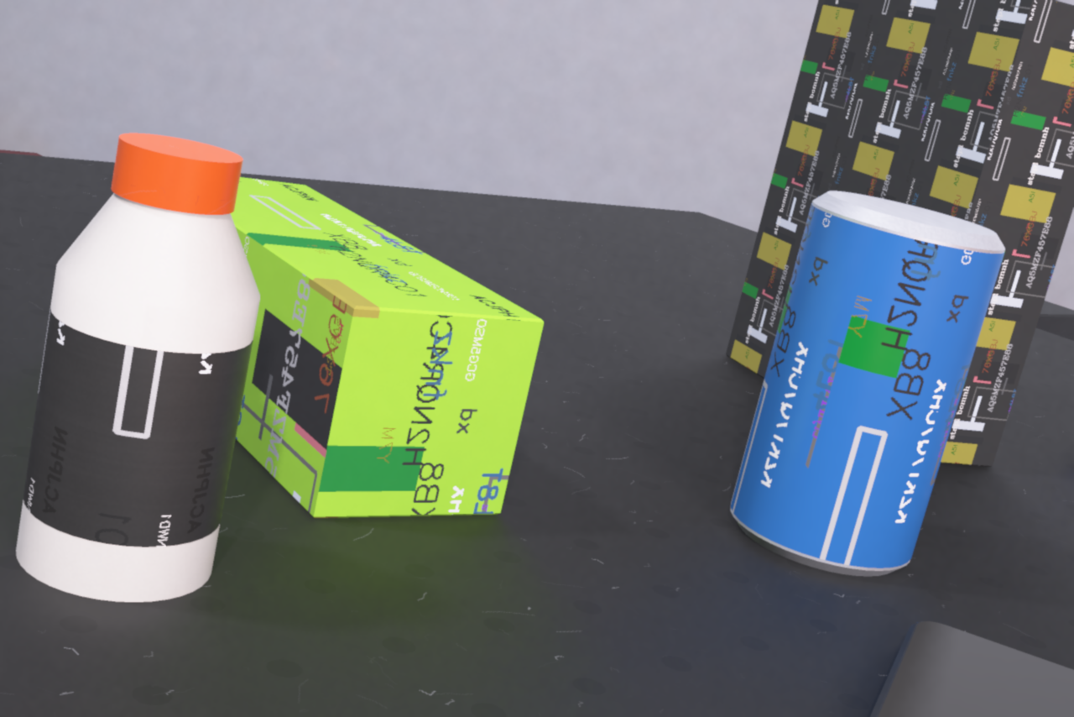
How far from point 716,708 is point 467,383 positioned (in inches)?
5.19

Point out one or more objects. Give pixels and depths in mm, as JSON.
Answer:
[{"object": "bottle", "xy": [142, 381], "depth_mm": 346}, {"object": "box", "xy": [375, 365], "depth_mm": 433}]

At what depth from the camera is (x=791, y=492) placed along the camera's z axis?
1.613ft

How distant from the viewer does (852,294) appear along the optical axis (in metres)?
0.47

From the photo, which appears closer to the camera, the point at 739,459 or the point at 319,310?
the point at 319,310

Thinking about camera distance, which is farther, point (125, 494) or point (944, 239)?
point (944, 239)

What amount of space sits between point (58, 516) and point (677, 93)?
3.09m

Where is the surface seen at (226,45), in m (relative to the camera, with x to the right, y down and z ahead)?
(-0.747, -0.751, 3.487)

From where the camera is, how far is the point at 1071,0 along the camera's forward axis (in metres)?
3.17

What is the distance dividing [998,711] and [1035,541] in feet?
0.67

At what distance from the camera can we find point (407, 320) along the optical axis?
17.09 inches

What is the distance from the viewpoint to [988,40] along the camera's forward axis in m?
0.63

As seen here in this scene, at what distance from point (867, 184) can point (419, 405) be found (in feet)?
1.08

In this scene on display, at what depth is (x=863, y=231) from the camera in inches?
18.50

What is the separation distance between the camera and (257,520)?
42.9 cm

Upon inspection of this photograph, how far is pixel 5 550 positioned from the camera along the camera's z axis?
37.4cm

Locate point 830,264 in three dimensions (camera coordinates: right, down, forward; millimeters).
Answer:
(97, -31, 479)

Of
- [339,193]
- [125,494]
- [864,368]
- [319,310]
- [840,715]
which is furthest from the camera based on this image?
[339,193]
